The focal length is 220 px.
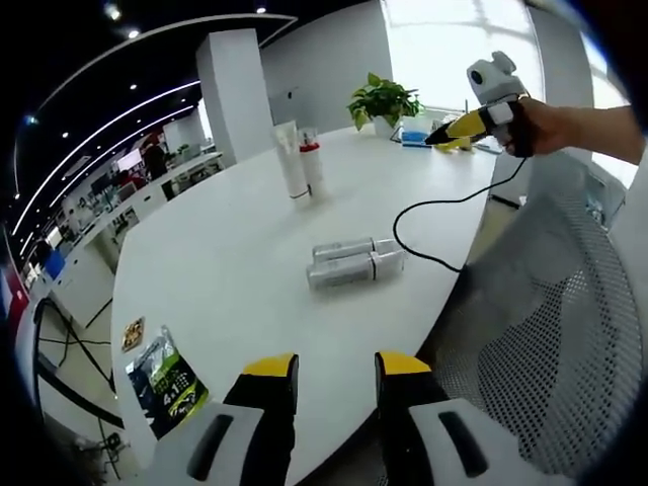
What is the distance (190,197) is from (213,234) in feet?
1.576

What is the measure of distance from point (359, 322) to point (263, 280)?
0.152 meters

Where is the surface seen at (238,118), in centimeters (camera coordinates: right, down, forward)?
(-127.2, -182.6, 223.9)

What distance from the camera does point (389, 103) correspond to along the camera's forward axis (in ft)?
2.841

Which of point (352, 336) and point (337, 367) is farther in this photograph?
point (352, 336)

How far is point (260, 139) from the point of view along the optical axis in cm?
262.8

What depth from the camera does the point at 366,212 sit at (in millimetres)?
410

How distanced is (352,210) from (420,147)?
2.143 feet

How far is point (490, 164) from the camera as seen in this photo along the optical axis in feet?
2.026

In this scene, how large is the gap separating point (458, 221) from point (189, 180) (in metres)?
4.445

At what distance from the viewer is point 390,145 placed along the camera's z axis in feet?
2.859

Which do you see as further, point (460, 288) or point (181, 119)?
point (181, 119)

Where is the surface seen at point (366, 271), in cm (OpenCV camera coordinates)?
(4.2, 2.1, 26.9)

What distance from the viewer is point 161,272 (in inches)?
13.65

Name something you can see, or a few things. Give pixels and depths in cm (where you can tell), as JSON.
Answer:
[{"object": "mesh chair", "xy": [547, 334]}, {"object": "black cable", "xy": [395, 228]}, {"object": "red collar", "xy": [310, 149], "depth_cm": 39.6}, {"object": "white tube", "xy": [289, 160], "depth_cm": 38.2}, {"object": "white table", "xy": [233, 253], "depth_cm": 36.0}, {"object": "potted plant", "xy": [383, 101], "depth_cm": 86.5}]

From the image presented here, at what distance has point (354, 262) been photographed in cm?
27.1

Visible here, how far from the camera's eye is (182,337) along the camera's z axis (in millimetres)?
225
